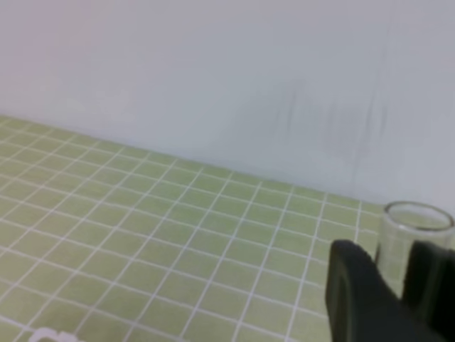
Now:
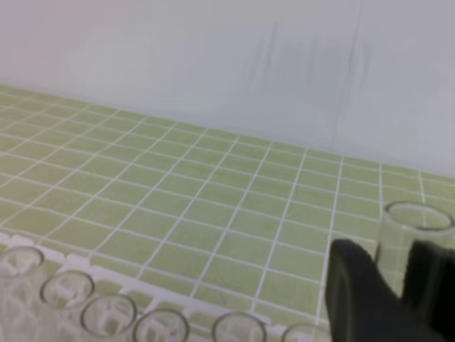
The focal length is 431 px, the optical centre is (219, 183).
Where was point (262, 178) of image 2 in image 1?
[285, 231]
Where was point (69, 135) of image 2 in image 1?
[107, 185]
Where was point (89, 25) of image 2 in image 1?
[122, 77]
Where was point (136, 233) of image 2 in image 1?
[171, 300]
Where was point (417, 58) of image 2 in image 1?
[434, 118]
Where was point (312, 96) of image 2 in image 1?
[332, 146]
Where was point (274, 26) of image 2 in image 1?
[296, 84]
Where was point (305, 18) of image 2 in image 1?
[325, 79]
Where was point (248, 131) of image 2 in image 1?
[271, 174]
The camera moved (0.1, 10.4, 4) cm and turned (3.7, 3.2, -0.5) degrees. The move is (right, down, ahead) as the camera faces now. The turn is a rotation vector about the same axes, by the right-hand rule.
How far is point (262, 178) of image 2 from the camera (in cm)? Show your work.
In image 1: (285, 231)
Lens distortion: small
With the camera's turn undone = (285, 231) rotated by (-3.7, -3.2, 0.5) degrees = (260, 259)
Disparity in y = 259 - 178 = 81 px
Pixels from centre = 259 - 183 = 76 px
Depth = (focal length * move down - pixels from centre * move ahead) / disparity = (431 * 10.4 - 76 * 4) / 81 = (4482.4 - 304) / 81 = 4178.4 / 81 = 51.6 cm
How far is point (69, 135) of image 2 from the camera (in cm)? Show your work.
In image 1: (107, 185)
Lens distortion: small
With the camera's turn undone = (107, 185) rotated by (-3.7, -3.2, 0.5) degrees = (80, 212)
Disparity in y = 212 - 135 = 77 px
Pixels from centre = 212 - 183 = 29 px
Depth = (focal length * move down - pixels from centre * move ahead) / disparity = (431 * 10.4 - 29 * 4) / 77 = (4482.4 - 116) / 77 = 4366.4 / 77 = 56.7 cm
